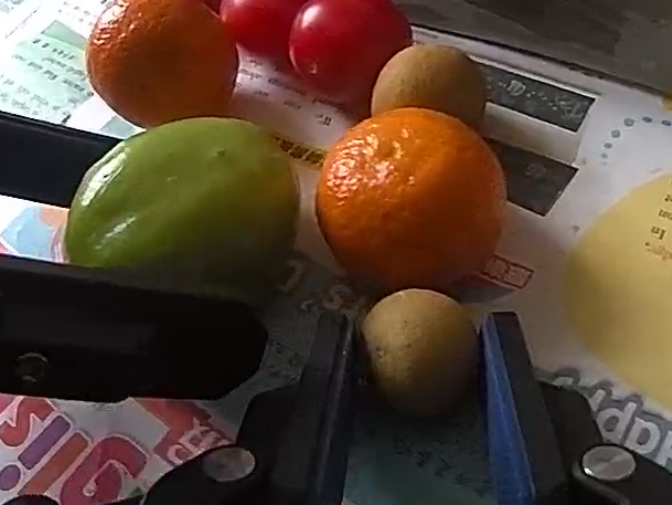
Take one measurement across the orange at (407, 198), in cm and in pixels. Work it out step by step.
True size ≈ 3.7 cm
Endpoints: (315, 202), (504, 195)
Size in pixels = √((504 - 315)² + (202 - 195)²) = 189 px
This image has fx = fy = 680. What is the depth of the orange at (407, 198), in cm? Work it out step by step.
Distance = focal length · true size / size in pixels = 680 · 3.7 / 189 = 13.3 cm
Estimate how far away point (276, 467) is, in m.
0.079
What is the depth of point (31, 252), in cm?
15.9
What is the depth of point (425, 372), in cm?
11.0
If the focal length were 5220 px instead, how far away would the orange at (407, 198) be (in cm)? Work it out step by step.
Distance = focal length · true size / size in pixels = 5220 · 3.7 / 189 = 102.2 cm
